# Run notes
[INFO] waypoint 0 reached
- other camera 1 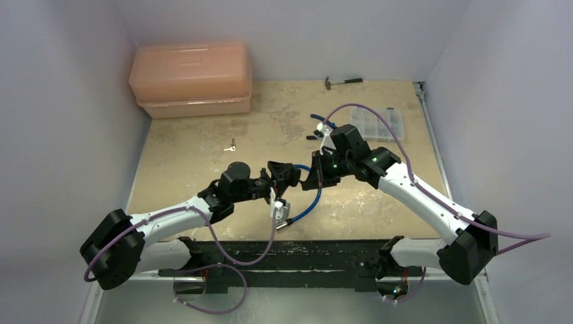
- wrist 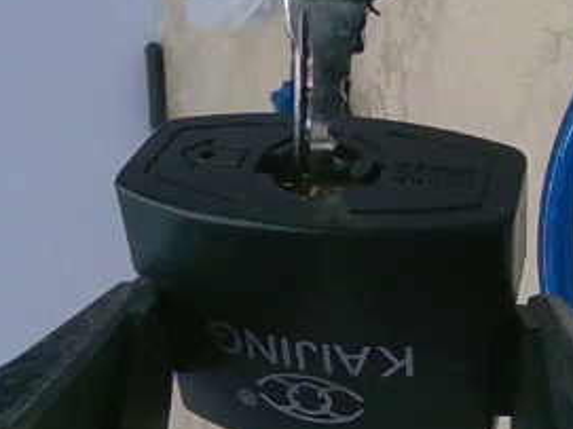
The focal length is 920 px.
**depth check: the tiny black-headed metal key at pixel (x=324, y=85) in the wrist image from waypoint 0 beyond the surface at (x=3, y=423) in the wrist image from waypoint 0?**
yes

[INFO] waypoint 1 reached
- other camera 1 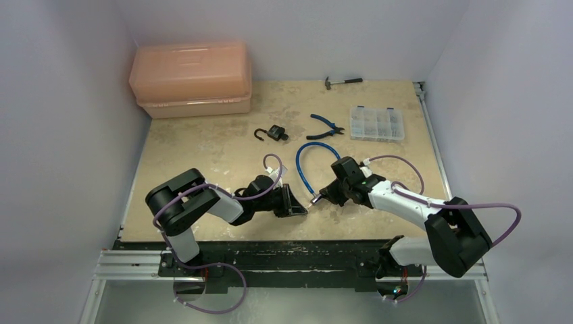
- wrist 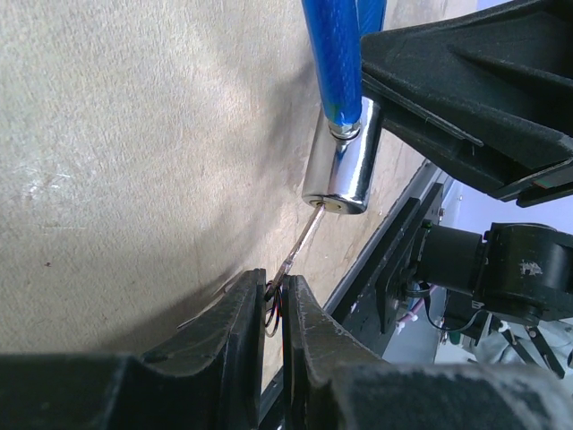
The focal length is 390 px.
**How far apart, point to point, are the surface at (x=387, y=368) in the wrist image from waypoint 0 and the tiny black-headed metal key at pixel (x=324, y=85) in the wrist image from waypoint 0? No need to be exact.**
around 40 millimeters

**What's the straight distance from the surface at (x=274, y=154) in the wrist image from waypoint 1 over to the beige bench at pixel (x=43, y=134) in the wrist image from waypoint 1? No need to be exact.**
around 93 millimeters

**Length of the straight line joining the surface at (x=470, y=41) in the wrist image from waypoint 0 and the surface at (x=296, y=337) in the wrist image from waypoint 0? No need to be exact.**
around 277 millimeters

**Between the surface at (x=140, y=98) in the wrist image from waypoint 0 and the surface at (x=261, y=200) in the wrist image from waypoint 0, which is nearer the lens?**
the surface at (x=261, y=200) in the wrist image from waypoint 0

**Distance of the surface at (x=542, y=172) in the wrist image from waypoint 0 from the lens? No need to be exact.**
around 334 millimeters

